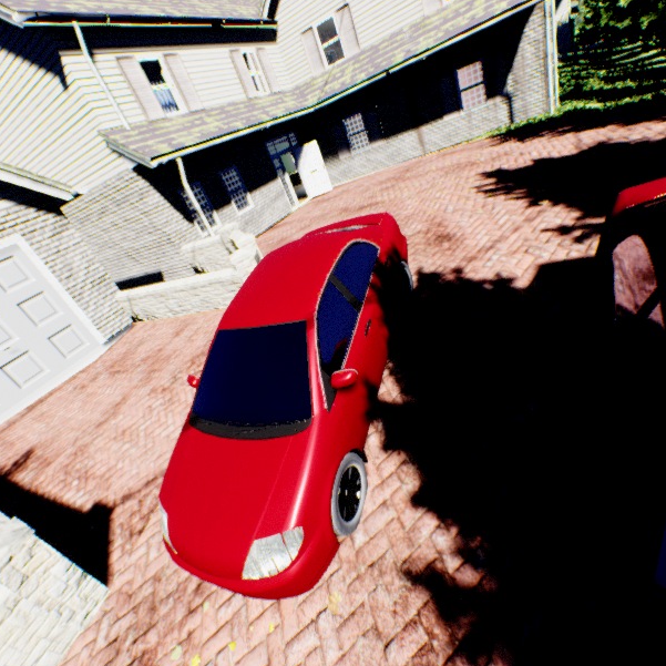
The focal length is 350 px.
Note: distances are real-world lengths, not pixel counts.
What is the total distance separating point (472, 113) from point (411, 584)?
53.6 ft

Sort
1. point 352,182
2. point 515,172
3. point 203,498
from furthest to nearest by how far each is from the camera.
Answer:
point 352,182 → point 515,172 → point 203,498

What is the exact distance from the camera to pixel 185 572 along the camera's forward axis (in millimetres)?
3772

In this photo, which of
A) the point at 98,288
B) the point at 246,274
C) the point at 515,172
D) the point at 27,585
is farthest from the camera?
the point at 98,288

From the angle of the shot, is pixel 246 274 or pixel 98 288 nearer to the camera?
pixel 246 274

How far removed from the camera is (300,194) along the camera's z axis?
65.2ft

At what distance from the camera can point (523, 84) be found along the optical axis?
13036mm

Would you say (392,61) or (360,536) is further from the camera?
(392,61)

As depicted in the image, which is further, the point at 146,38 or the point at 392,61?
the point at 392,61

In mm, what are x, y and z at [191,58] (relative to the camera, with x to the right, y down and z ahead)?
(-4744, -9173, 11853)

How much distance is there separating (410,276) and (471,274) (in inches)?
36.0

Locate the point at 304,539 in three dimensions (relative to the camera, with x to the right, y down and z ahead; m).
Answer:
(-0.23, 1.61, 2.75)

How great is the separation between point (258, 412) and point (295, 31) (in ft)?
58.6

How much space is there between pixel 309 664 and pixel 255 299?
330 cm

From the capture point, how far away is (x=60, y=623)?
3641mm

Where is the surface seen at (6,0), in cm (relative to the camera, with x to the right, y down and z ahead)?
(-743, -755, 803)

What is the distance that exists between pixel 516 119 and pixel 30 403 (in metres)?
17.9

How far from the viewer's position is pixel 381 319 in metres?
4.19

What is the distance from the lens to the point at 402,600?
2.80m

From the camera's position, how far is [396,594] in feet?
9.32

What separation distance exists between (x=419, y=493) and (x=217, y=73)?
15.2 m

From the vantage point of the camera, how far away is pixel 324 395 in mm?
3202

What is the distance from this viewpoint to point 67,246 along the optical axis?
28.2ft
